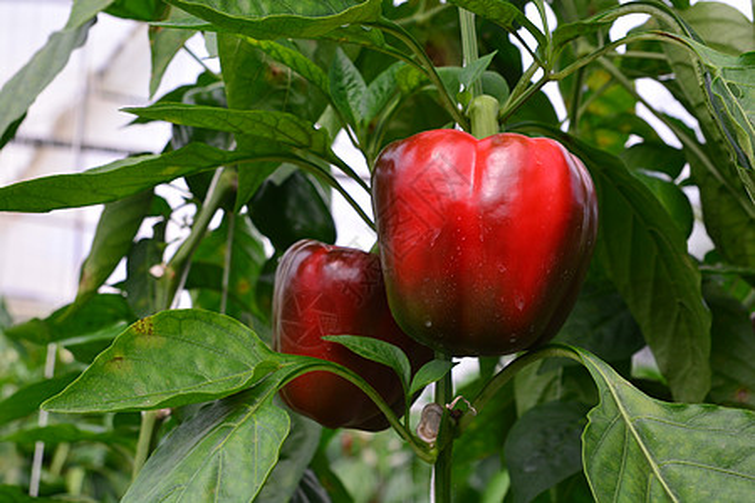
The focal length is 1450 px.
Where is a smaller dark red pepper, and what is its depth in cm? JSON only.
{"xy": [338, 312], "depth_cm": 62.2}
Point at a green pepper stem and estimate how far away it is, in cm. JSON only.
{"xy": [376, 399], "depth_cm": 57.6}
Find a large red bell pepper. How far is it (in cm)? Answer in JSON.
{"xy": [482, 238], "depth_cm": 54.8}
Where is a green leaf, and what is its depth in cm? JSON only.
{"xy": [650, 272], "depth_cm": 68.5}
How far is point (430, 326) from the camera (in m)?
0.56
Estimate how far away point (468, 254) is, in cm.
55.0
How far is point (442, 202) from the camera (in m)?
0.55
